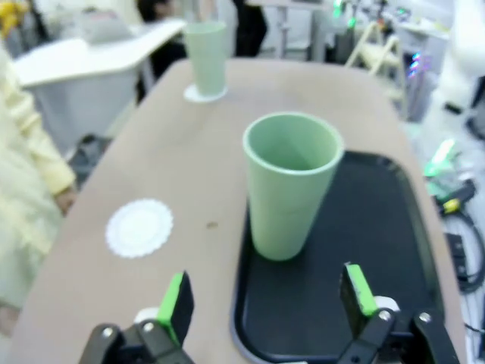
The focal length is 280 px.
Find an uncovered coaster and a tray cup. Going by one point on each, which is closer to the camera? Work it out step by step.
Uncovered coaster: at (139, 226), depth ≈ 37.0 cm
Tray cup: at (288, 184), depth ≈ 21.8 cm
Comparison: 21.8 < 37.0
Answer: tray cup
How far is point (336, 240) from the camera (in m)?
0.345
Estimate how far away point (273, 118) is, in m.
0.263
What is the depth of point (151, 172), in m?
0.443
